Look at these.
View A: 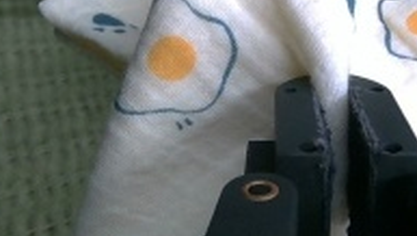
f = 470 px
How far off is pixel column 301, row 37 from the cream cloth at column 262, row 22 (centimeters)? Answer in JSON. {"result_cm": 1.2}
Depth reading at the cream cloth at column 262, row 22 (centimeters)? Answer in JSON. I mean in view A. {"result_cm": 10.8}
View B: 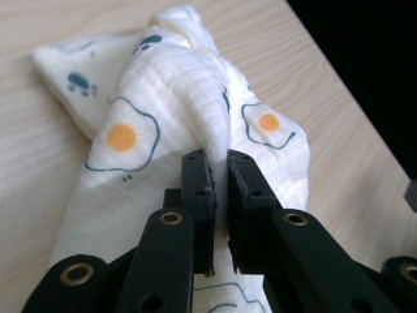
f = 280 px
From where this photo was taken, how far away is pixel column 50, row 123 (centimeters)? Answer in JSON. {"result_cm": 13.8}
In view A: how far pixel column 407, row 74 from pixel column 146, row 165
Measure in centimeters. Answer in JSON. {"result_cm": 6.6}
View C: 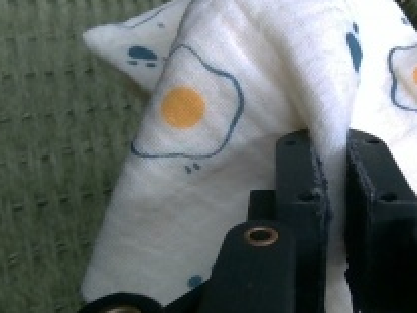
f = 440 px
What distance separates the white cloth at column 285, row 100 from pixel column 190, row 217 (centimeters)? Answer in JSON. {"result_cm": 3.8}
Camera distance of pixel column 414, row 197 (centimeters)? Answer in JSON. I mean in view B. {"result_cm": 33.1}
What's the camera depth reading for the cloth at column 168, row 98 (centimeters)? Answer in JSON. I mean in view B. {"result_cm": 10.4}
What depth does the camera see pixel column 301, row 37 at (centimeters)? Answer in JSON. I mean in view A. {"result_cm": 10.0}
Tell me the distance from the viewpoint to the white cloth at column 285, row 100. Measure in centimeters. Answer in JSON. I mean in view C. {"result_cm": 10.9}
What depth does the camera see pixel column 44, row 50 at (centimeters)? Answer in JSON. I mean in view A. {"result_cm": 36.8}
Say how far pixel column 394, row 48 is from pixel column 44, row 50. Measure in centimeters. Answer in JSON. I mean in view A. {"result_cm": 30.6}
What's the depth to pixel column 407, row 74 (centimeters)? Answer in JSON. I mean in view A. {"result_cm": 11.0}
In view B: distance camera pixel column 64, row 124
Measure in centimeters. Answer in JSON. {"result_cm": 14.2}
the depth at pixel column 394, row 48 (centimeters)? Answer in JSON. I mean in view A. {"result_cm": 11.3}
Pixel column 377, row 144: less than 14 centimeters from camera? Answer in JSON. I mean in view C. {"result": true}
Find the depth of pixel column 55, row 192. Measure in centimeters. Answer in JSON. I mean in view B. {"result_cm": 12.7}
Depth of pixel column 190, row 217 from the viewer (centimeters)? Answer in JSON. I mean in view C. {"result_cm": 11.2}
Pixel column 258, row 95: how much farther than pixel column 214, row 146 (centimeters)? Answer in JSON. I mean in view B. {"result_cm": 14.7}
